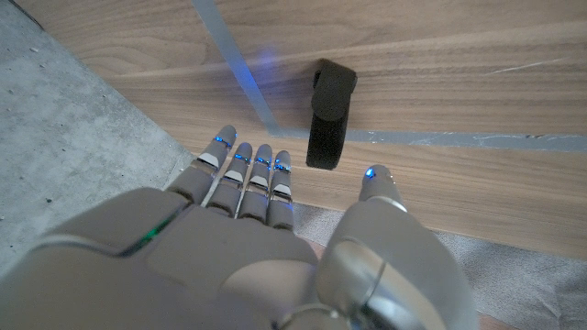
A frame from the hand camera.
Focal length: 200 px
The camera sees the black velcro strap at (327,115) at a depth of 13.9 cm.
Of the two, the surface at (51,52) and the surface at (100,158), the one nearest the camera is the surface at (51,52).
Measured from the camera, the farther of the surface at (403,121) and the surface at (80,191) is the surface at (80,191).
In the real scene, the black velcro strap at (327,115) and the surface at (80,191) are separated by 34.2 cm, point to point.
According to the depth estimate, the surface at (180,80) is 22.6 cm from the camera.
